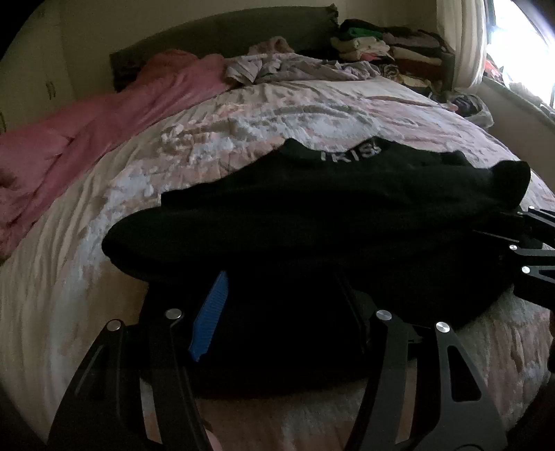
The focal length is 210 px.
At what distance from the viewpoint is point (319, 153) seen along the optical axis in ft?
0.80

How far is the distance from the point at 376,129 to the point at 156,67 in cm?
162.4

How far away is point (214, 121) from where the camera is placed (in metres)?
0.38

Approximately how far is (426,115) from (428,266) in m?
0.52

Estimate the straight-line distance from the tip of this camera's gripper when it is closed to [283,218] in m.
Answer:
0.04

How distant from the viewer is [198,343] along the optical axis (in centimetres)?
6.2

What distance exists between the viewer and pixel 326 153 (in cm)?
24.5

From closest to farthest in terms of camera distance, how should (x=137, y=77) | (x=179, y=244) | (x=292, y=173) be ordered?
(x=179, y=244)
(x=292, y=173)
(x=137, y=77)

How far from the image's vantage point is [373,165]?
22.3 centimetres

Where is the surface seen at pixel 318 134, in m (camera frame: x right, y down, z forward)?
(0.065, -0.136, 0.309)

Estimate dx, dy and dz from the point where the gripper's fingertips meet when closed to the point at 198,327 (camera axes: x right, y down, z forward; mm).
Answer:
(-29, 4, -63)

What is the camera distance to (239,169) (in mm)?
242

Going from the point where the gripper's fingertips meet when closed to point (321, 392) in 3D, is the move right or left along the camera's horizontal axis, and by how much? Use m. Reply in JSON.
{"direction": "right", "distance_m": 0.026}

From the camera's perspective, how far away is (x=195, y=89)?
2.096 feet

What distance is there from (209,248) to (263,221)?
0.04m

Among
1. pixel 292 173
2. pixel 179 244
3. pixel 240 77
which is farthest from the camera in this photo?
pixel 240 77

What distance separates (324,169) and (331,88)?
565mm

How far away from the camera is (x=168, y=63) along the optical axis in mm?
1082

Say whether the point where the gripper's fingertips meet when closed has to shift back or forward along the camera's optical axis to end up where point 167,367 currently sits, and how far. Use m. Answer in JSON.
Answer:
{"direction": "back", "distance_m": 0.084}

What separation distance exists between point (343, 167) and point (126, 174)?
1.166ft

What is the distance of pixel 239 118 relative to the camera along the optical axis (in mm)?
371

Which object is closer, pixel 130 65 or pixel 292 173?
pixel 292 173

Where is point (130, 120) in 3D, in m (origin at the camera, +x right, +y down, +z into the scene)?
(-0.488, -0.338, 0.530)

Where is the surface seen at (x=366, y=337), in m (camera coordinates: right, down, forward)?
(0.031, 0.040, 0.062)

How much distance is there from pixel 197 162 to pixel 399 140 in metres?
0.32

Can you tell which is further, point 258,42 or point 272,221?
point 258,42

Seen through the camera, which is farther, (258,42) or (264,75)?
(258,42)
